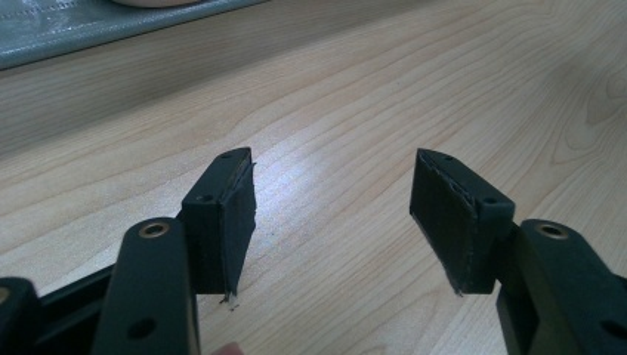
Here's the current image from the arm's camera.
point (52, 123) distance from lens (inches)	6
point (394, 277) distance from lens (inches)	6
distance between point (52, 123) and point (541, 45) (inches)	14
point (405, 138) depth value (inches)	8
point (8, 138)-to-point (541, 45) depth gap (inches)	6
